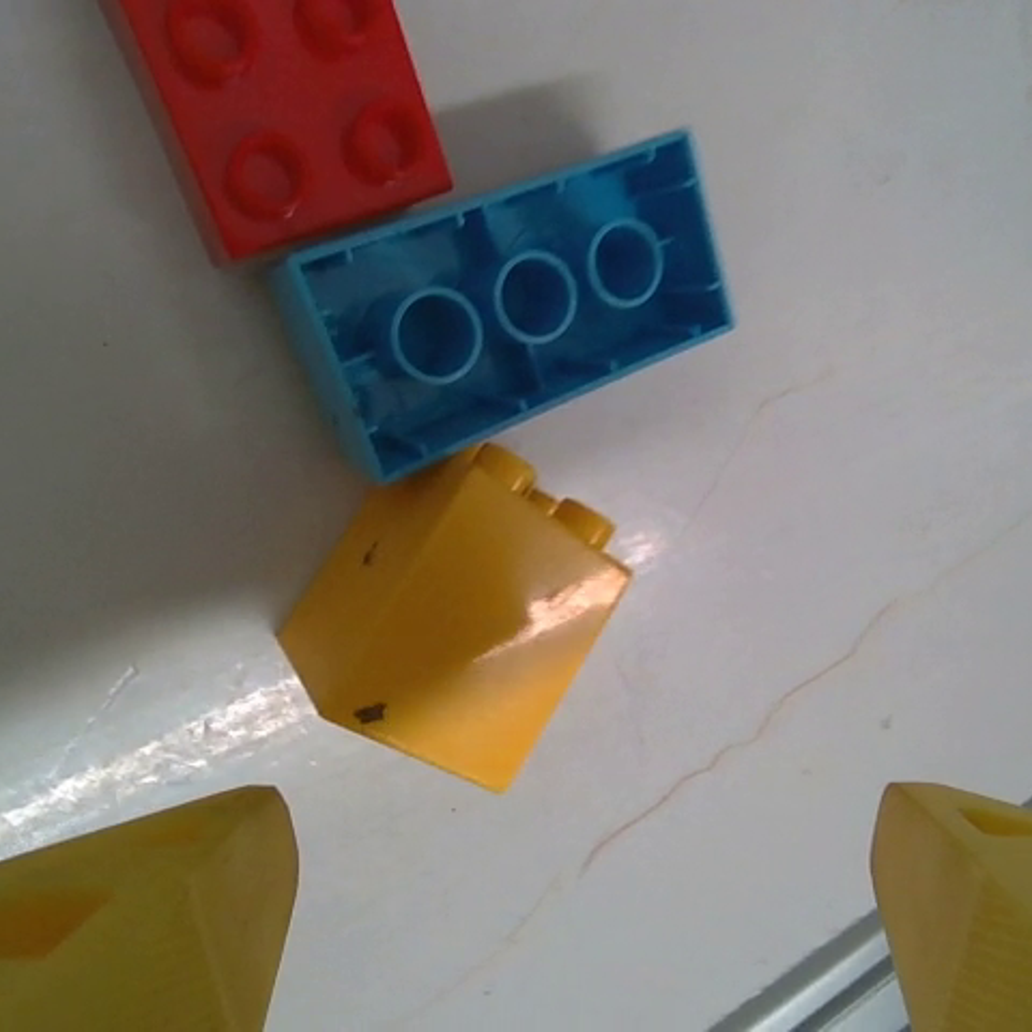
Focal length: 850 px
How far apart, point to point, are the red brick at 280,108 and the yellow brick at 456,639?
Close to 7.1 centimeters.

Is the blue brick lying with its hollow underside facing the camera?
Yes, it is.

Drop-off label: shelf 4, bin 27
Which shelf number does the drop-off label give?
The label gives shelf 4.

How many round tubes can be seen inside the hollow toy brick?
There are three round tubes inside it.

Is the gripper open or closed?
It is open.

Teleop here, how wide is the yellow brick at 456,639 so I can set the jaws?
Best guess: 4.2 centimeters.

